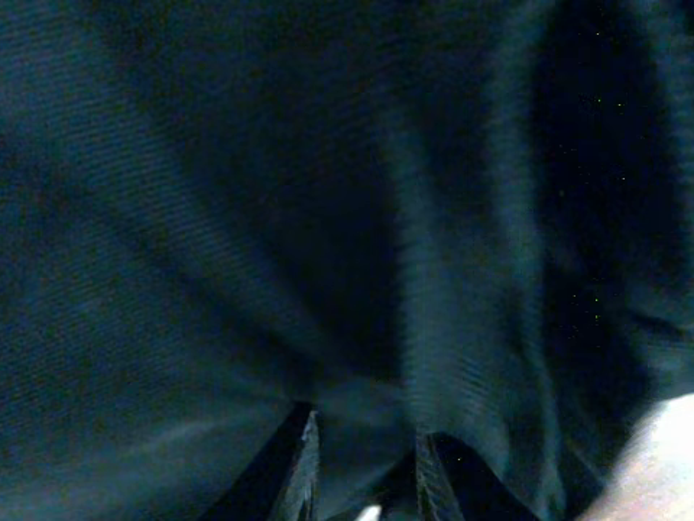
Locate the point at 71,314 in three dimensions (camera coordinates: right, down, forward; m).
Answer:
(-0.068, 0.013, 0.120)

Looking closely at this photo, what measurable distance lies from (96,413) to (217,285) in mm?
46

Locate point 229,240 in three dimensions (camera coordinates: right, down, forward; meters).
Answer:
(-0.029, -0.005, 0.118)

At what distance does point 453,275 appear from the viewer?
12.4 centimetres

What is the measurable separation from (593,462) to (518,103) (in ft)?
0.420

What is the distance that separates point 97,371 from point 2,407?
0.024m

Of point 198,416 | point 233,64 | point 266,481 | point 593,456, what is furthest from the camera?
point 593,456

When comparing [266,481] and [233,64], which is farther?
[233,64]

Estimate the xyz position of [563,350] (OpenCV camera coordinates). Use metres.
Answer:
(0.067, 0.028, 0.141)

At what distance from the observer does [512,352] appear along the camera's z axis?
13.7 centimetres

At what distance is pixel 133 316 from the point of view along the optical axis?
12.1 cm

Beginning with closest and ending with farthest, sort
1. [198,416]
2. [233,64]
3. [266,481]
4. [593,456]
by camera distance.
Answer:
[266,481]
[233,64]
[198,416]
[593,456]

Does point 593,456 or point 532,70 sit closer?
point 532,70

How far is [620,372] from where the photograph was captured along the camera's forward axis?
5.71 inches

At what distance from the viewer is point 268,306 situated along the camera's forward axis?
123 mm

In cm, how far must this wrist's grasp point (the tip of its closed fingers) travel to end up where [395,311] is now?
3.7

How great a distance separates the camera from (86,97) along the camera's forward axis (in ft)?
0.344

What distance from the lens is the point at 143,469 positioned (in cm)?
13.1

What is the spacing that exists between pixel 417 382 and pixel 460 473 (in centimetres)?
6.6

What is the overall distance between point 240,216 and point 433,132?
0.166 feet

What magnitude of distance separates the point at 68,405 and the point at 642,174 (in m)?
0.161

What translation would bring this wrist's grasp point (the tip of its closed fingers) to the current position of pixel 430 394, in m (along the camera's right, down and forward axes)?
(0.020, 0.004, 0.037)

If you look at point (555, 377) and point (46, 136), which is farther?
point (555, 377)

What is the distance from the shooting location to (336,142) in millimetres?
111

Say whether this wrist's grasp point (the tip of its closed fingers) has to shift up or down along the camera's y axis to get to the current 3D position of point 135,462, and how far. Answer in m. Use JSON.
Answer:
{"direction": "down", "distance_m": 0.021}

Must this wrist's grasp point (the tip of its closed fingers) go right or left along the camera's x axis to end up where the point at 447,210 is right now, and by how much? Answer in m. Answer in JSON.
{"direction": "right", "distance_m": 0.021}

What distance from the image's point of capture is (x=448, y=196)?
0.384ft
